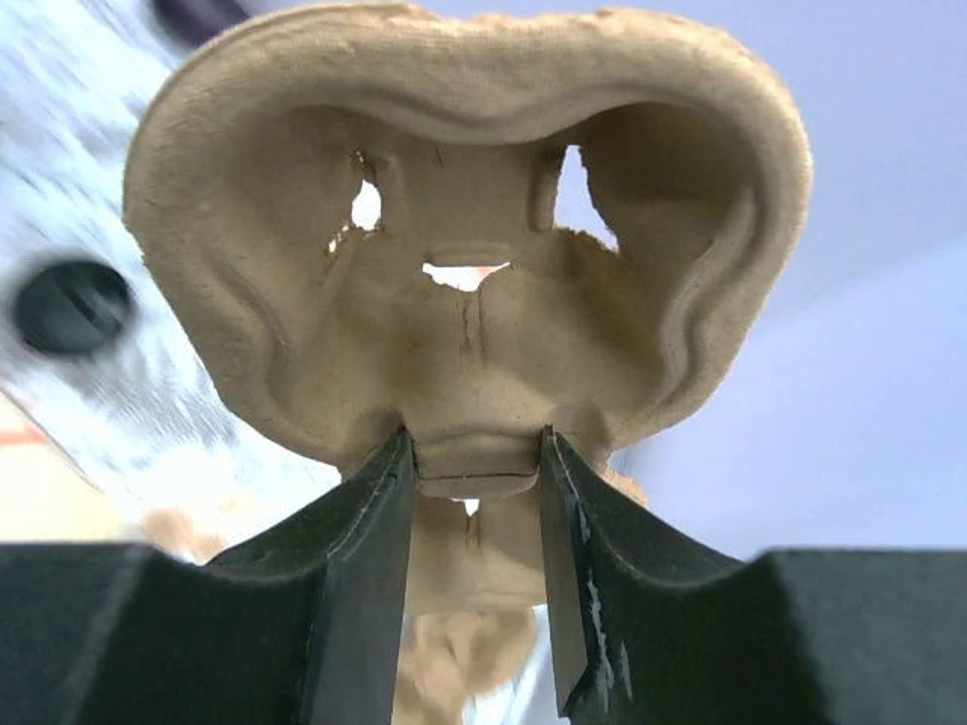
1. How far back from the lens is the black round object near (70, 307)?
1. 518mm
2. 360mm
1.
